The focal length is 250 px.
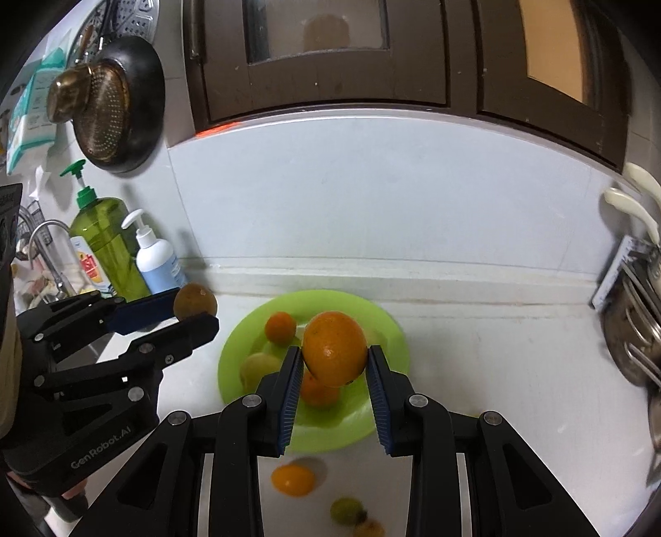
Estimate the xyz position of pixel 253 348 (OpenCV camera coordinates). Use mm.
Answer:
(-99, 79, 297)

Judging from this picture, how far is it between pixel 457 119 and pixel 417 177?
0.096 m

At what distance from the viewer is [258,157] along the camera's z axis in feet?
0.859

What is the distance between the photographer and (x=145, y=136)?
221 millimetres

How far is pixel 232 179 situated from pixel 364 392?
11.54 inches

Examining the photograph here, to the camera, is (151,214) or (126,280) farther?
(151,214)

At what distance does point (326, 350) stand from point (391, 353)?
18.6 cm

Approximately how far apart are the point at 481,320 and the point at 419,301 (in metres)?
0.097

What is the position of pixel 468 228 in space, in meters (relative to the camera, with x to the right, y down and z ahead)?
(0.170, -0.071, 0.285)

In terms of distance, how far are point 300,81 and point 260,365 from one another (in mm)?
341

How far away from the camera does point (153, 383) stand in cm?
7.8

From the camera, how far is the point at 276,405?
76 mm

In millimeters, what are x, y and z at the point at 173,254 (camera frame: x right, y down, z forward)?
(-223, -41, 302)

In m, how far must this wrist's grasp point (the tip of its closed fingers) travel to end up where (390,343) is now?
0.170

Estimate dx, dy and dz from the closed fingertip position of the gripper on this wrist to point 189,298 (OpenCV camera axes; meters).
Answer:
(-0.085, -0.029, 0.001)

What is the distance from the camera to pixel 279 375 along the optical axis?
93 millimetres

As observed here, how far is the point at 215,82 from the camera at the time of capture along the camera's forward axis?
0.246 metres

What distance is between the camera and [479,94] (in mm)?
220

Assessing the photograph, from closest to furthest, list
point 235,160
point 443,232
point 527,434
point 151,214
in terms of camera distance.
point 527,434, point 235,160, point 443,232, point 151,214

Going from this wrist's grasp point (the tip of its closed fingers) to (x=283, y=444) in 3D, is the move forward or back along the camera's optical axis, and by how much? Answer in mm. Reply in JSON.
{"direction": "back", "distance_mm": 61}

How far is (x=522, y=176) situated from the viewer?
8.81 inches

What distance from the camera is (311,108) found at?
0.884 ft

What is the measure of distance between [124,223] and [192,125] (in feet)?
0.593

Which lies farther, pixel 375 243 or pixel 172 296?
pixel 375 243

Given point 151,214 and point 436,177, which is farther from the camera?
point 151,214

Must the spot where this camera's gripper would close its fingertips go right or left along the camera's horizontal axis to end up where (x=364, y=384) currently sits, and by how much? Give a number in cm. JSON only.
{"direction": "right", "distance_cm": 3.2}

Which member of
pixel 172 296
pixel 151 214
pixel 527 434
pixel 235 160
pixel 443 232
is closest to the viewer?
pixel 172 296
